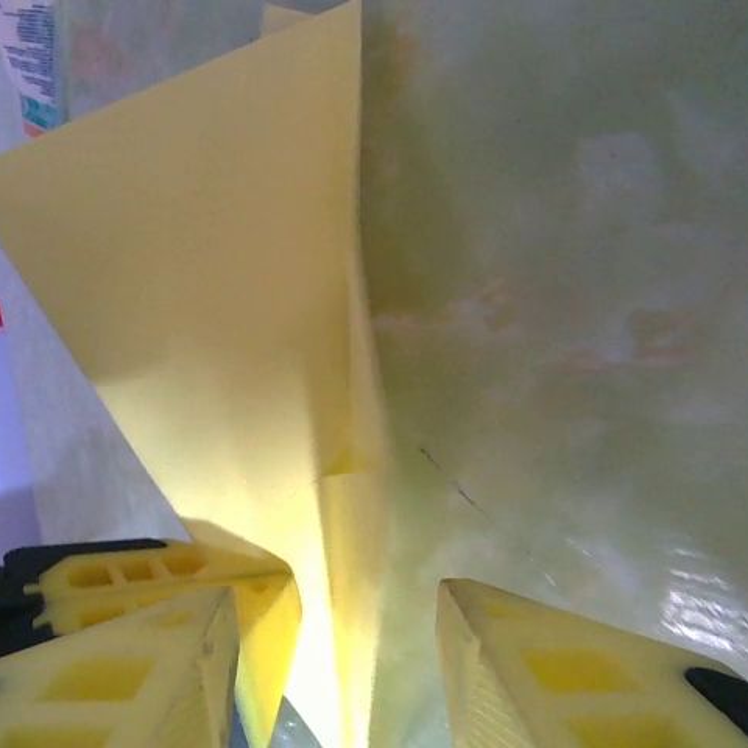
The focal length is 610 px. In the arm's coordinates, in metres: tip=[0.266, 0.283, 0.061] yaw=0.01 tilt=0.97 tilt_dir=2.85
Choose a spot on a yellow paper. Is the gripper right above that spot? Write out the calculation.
Yellow paper: at (176, 226)
Spot straight below the gripper: (530, 529)
Gap right in the image ~ -0.061 m
Gap up in the image ~ 0.062 m
Image right, in the arm's axes = (cos(yaw), sin(yaw)) = (cos(0.01), sin(0.01)) = (1.000, 0.010)
Image up, in the arm's axes = (-sin(yaw), cos(yaw)) = (-0.010, 1.000)
Move = gap right * image right + gap up * image up = -0.061 * (1.000, 0.010) + 0.062 * (-0.010, 1.000) = (-0.062, 0.061) m
Target = tip + move = (0.266, 0.283) + (-0.062, 0.061) = (0.204, 0.344) m
Distance to move = sqrt((-0.062)**2 + 0.061**2) = 0.087 m
Lined up (within 0.02 m)? 0.087 >= 0.02, so no
